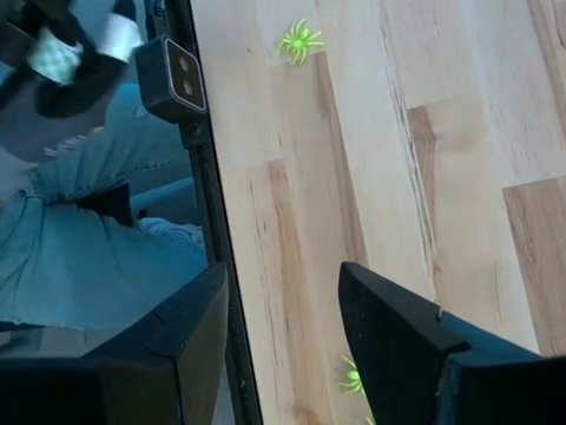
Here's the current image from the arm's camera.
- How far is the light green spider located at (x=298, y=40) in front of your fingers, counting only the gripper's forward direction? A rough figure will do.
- 0.21 m.
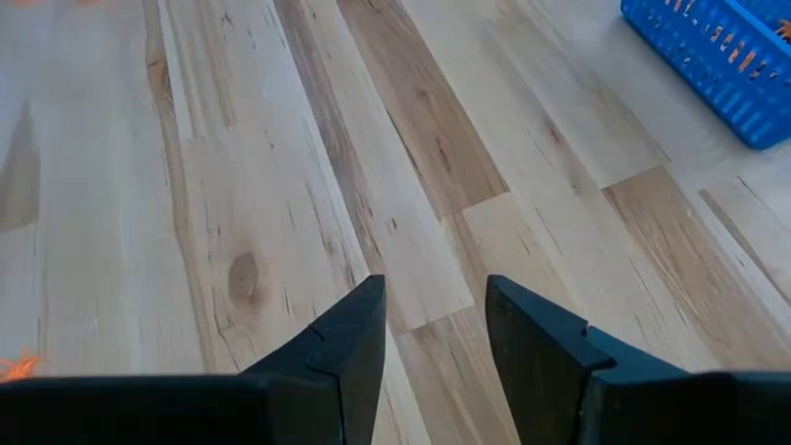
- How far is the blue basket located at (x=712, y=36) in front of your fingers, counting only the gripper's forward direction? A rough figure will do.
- 0.13 m.
